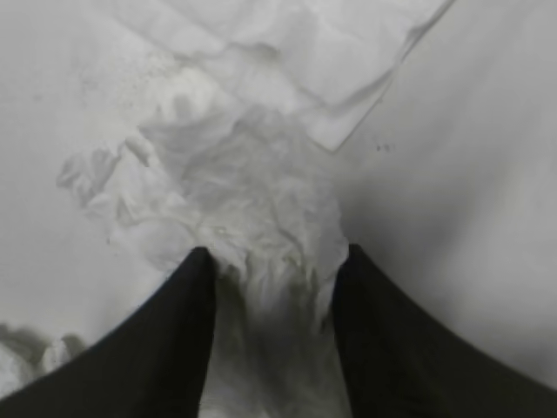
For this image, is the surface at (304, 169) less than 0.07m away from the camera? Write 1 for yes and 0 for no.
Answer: 0
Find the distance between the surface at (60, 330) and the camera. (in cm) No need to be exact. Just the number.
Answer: 12
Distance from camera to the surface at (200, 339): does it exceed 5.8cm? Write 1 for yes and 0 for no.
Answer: 1
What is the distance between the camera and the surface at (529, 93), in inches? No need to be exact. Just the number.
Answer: 4
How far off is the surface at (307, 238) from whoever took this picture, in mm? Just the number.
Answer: 113
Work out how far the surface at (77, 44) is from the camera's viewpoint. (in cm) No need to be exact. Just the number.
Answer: 10
